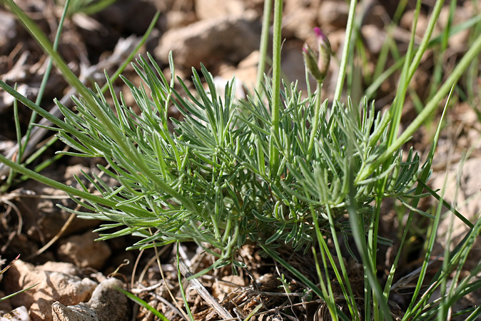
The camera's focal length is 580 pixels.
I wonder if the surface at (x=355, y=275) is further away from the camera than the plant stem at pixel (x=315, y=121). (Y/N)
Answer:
Y
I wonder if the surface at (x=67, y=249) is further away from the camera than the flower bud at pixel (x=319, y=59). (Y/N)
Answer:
Y
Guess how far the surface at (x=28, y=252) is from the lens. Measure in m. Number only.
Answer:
0.348
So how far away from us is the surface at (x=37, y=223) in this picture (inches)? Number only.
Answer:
13.9
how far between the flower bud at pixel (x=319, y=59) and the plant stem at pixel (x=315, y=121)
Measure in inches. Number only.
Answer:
1.0
